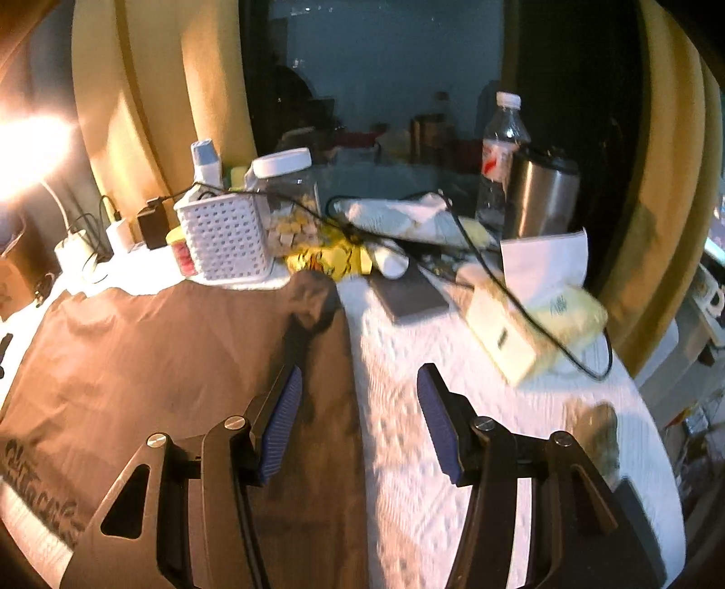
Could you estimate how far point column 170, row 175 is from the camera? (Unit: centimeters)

33.3 centimeters

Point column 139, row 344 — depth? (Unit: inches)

8.6 inches

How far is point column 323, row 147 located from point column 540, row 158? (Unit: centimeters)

43.0 centimeters

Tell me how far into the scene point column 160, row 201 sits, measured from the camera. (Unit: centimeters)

33.0 centimeters

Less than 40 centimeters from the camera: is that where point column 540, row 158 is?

Yes

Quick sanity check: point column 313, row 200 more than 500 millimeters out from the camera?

No

